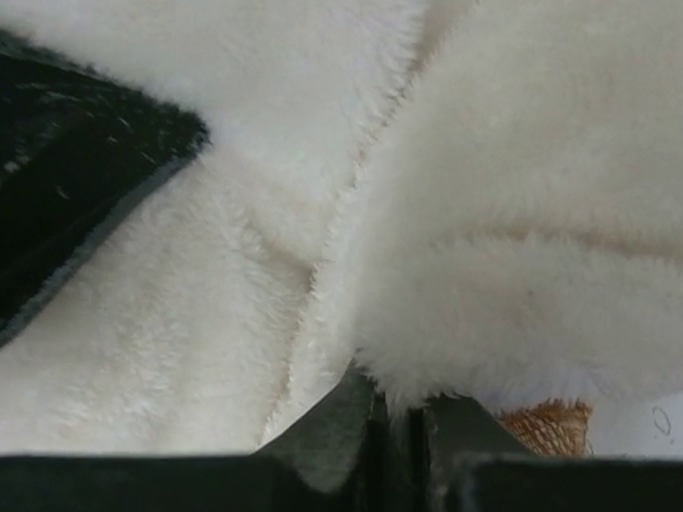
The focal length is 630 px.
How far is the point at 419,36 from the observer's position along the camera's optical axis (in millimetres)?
142

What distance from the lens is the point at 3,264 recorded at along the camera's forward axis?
0.120 metres

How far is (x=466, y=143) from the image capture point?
0.448 feet

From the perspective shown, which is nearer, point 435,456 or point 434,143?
point 435,456

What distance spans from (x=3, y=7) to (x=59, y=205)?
0.232 feet

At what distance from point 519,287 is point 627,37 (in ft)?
0.187

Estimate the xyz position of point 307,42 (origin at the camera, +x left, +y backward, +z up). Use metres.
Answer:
(0.008, -0.150, 0.050)

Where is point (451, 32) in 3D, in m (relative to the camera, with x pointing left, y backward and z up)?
(-0.025, -0.140, 0.050)

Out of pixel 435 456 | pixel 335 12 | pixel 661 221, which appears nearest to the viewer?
pixel 435 456

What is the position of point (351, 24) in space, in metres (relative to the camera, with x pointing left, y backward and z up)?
(-0.002, -0.145, 0.053)

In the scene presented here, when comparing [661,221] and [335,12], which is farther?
[335,12]

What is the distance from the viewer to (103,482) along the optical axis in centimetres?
3.4

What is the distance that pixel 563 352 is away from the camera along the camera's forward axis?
120 millimetres

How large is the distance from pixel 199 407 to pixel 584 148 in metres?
0.123

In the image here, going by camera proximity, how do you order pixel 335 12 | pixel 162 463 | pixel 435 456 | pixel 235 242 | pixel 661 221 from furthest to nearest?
pixel 235 242
pixel 335 12
pixel 661 221
pixel 435 456
pixel 162 463

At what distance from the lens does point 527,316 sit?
12.0 centimetres

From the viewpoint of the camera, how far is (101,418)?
0.188 meters

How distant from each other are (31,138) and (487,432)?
97 millimetres

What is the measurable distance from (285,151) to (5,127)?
6.3cm

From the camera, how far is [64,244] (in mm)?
129

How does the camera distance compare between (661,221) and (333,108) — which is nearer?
(661,221)

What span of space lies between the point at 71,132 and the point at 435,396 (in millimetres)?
87

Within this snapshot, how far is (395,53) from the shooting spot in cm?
14.4
